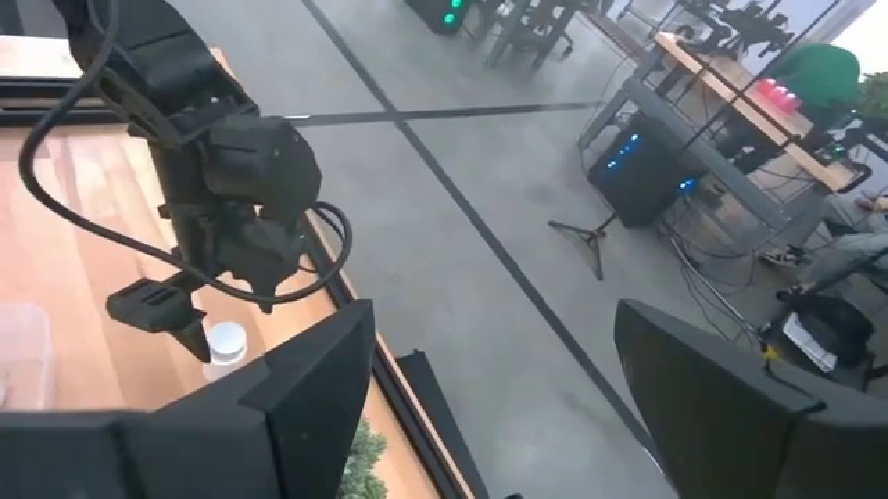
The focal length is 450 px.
what sideways move puts the gripper in line with the green spiky plant at pixel 371,449, in centimetres? Return JSON. Use signs: + is right. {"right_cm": -7.4}
How much more forward travel do the fingers need to be level with the green spiky plant at pixel 371,449, in centimetres? Return JSON. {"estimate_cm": 20.4}
From the gripper's perspective, how far above or below its aim is the green spiky plant at pixel 371,449, in centimetres? Return JSON. Positive means down. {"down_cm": 24.3}
